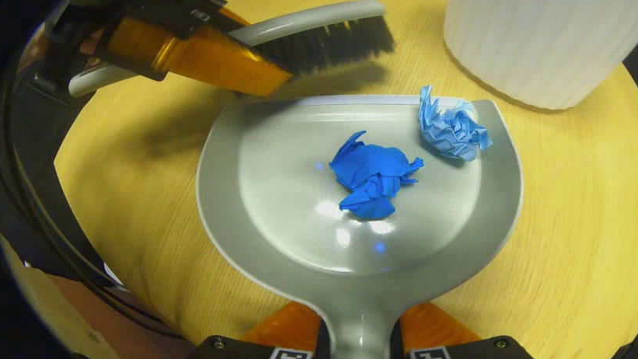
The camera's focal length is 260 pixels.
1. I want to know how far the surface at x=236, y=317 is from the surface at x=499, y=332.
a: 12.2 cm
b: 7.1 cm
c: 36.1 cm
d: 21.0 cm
d
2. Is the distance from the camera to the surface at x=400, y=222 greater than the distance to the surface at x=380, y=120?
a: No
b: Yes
a
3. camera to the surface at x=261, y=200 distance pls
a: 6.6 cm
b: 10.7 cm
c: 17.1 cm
c
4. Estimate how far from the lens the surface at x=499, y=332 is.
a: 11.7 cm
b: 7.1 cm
a
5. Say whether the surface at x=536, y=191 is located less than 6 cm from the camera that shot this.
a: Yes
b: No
b
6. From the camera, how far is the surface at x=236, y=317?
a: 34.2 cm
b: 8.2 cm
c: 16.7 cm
c
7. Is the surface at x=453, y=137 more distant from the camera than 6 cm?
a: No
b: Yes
b
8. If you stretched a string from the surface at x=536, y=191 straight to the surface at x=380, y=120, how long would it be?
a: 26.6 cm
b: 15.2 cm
b
